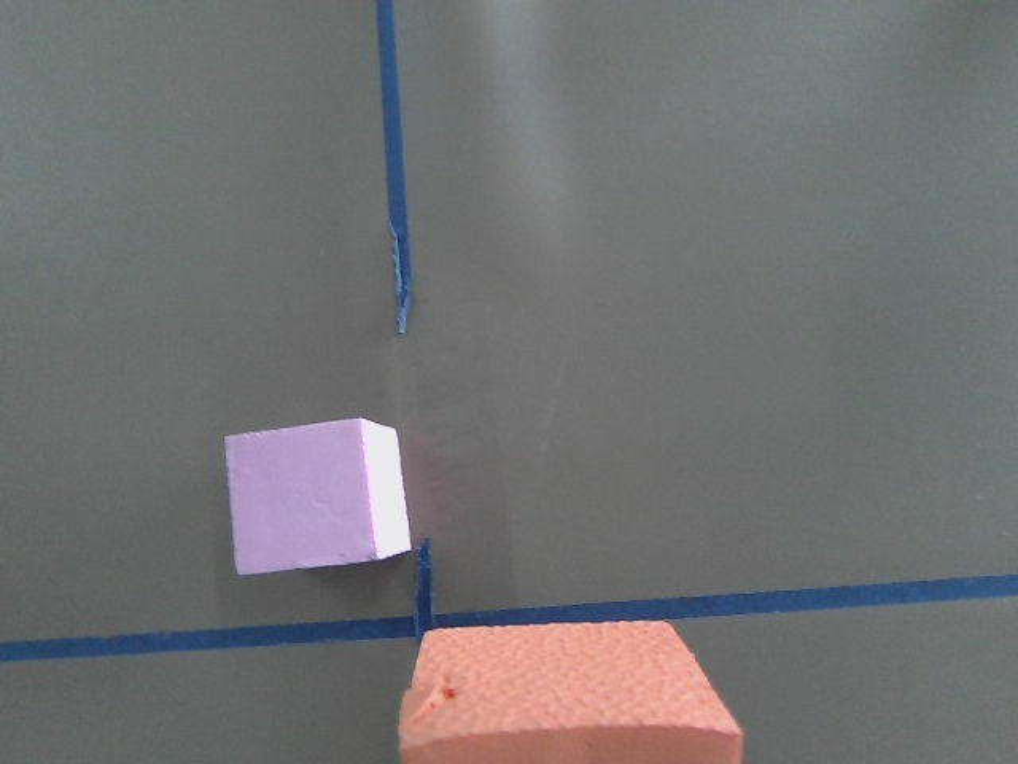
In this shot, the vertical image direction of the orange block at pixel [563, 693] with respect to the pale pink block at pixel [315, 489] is down.
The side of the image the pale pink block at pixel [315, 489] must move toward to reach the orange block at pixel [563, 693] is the right.
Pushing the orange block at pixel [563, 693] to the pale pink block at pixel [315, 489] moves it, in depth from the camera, farther
